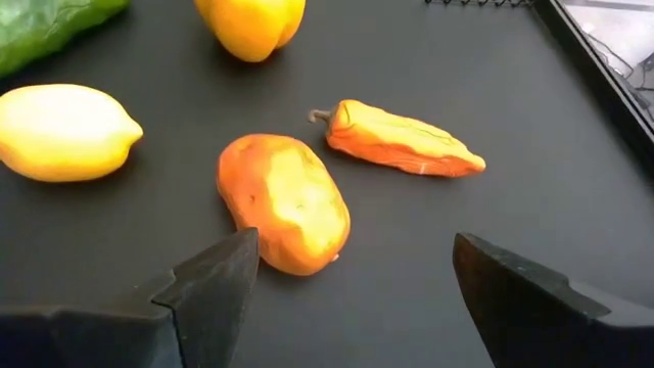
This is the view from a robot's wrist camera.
For my lab report, what is the width of the long orange pepper at 386,138? No need to be exact.
=> About 4 cm.
Report the longest visible dimension of the long orange pepper at 386,138. No need to be exact.
=> About 14 cm.
The long orange pepper at 386,138 — depth? No need to be exact.
=> About 24 cm.
